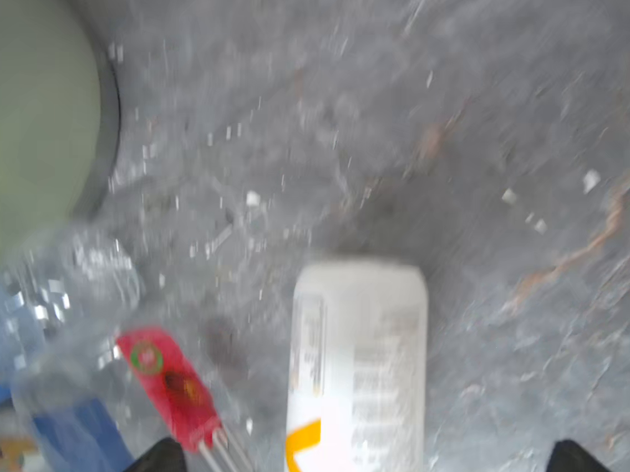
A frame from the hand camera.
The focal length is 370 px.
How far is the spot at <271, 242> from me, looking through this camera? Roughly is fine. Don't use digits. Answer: twenty-four centimetres
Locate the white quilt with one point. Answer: white quilt not visible
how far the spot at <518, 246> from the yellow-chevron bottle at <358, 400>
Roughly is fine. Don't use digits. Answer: thirteen centimetres
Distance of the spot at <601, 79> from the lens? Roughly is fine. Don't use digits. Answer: twenty centimetres
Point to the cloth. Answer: not in this picture
